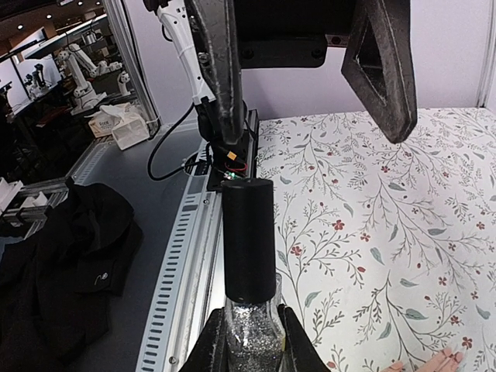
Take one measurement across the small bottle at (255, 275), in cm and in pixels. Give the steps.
Real size ~ 1.5 cm
Edges: (224, 277), (275, 274)
Size in pixels = sqrt((275 - 224)**2 + (277 - 274)**2) = 51 px
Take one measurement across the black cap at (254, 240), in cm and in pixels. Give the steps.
Real size ~ 1.4 cm
Edges: (224, 242), (274, 240)
Size in pixels = sqrt((274 - 224)**2 + (242 - 240)**2) = 50 px
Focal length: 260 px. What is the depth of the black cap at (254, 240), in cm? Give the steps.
Depth = focal length * real size / size in pixels = 260 * 1.4 / 50 = 7.3 cm
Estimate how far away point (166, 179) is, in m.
0.545
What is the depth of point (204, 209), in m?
0.457
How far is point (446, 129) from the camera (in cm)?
50.0
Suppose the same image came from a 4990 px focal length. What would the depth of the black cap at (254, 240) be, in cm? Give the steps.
Depth = focal length * real size / size in pixels = 4990 * 1.4 / 50 = 139.7 cm
